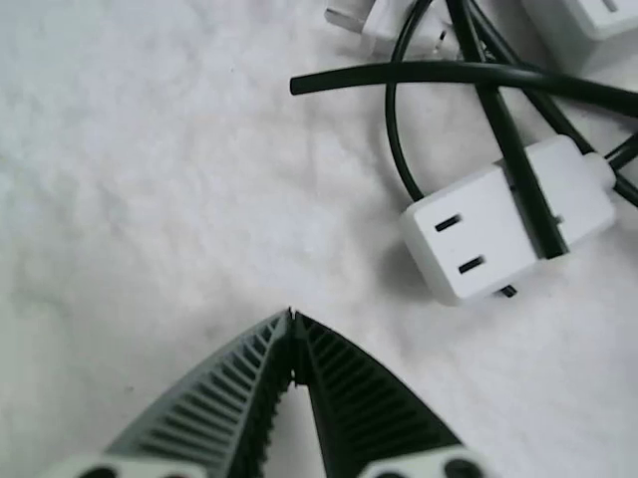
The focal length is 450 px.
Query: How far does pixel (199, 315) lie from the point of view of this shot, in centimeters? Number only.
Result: 13.7
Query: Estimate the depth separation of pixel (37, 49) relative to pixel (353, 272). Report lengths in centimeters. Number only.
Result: 2.3
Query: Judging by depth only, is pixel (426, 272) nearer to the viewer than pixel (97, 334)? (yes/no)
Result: yes
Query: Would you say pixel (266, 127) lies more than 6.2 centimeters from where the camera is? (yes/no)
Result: yes
